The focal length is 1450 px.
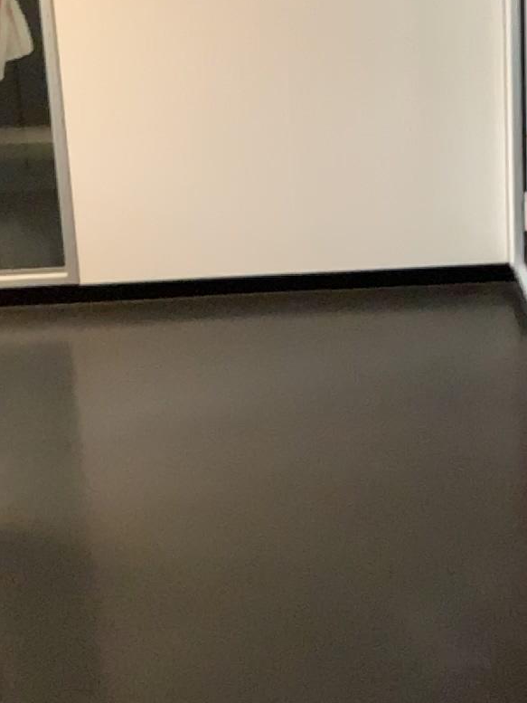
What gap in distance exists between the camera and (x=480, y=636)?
116 inches

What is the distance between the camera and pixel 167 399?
4.22m

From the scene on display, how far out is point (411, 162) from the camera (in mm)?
4898

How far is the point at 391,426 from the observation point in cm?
396

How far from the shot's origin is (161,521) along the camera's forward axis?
11.5 ft

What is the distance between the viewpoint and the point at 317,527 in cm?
343

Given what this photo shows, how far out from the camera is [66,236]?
5.06 meters

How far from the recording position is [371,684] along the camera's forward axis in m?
2.83
